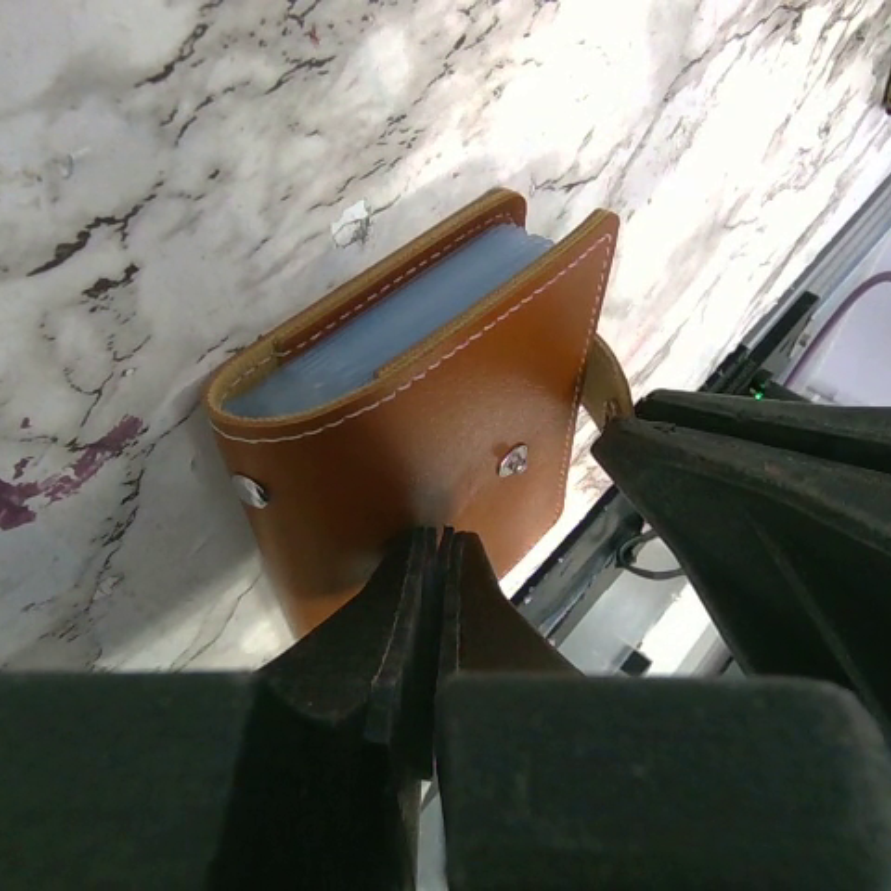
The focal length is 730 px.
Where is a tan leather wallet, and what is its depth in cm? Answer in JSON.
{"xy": [457, 435], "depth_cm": 13.2}
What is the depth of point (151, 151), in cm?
8.0
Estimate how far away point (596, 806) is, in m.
0.030
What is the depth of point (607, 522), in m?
0.379
